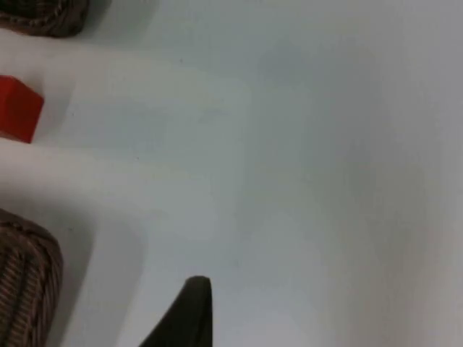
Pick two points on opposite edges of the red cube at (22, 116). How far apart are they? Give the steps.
Real size ≈ 5.7 cm
Edge pixels: (22, 82), (22, 141)
Apparent size = 141 − 82 = 59 px
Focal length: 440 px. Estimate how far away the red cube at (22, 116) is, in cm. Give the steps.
Depth = focal length × real size ÷ apparent size = 440 × 5.7 ÷ 59 = 42.5 cm
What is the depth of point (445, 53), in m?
0.409
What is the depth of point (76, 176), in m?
0.430
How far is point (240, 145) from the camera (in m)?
0.414
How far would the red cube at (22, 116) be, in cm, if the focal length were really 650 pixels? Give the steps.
Depth = focal length × real size ÷ apparent size = 650 × 5.7 ÷ 59 = 62.8 cm
